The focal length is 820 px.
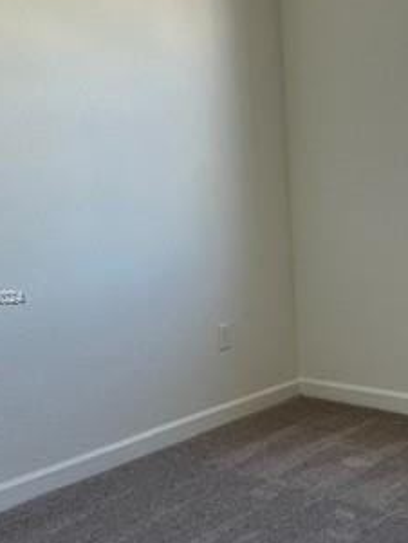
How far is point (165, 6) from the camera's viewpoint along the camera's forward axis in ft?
12.1

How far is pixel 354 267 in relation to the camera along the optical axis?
13.5 feet

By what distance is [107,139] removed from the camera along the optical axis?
349 centimetres

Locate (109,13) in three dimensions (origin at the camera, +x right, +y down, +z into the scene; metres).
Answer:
(-0.39, -1.07, 3.48)

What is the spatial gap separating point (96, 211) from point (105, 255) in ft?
0.62

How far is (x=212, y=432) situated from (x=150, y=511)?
3.01ft

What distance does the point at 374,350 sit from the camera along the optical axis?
408 cm

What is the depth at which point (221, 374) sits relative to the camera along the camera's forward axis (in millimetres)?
4026

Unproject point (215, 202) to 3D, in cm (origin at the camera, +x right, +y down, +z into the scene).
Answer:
(6, -33, 396)

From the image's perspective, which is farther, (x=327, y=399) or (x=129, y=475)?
(x=327, y=399)

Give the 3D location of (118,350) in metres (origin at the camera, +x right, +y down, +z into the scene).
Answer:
(-0.37, 0.35, 3.57)

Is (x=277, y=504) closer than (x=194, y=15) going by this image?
Yes

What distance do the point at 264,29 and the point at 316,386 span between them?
1.87 metres

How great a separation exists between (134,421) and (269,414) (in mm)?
819

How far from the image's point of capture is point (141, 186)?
363cm

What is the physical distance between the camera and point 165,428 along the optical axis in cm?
375

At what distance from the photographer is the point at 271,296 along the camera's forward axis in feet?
14.0

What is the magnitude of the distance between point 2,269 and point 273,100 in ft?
5.82

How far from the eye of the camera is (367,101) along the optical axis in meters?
3.92

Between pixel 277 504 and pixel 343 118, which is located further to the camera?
pixel 343 118

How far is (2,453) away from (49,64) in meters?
1.53
